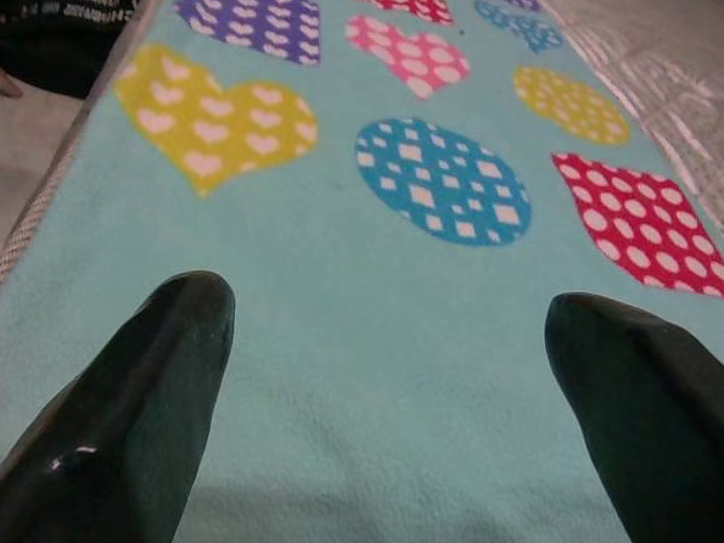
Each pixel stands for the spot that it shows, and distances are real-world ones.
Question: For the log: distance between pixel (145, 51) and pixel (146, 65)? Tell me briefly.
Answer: Measured in 3D, the distance from pixel (145, 51) to pixel (146, 65) is 0.014m.

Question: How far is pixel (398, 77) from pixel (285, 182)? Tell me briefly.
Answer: The distance separating pixel (398, 77) and pixel (285, 182) is roughly 0.194m.

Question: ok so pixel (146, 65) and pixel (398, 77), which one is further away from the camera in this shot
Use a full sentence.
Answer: Measured from the camera, the farther of pixel (146, 65) and pixel (398, 77) is pixel (398, 77).

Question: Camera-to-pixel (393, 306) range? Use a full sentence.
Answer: Seen from the camera, pixel (393, 306) lies at a depth of 0.247m.

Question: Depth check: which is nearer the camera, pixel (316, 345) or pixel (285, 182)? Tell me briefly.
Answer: Depth-wise, of pixel (316, 345) and pixel (285, 182), the nearer is pixel (316, 345).

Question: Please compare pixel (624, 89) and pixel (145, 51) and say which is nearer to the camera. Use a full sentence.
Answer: The nearer to the camera, of pixel (624, 89) and pixel (145, 51), is pixel (145, 51).

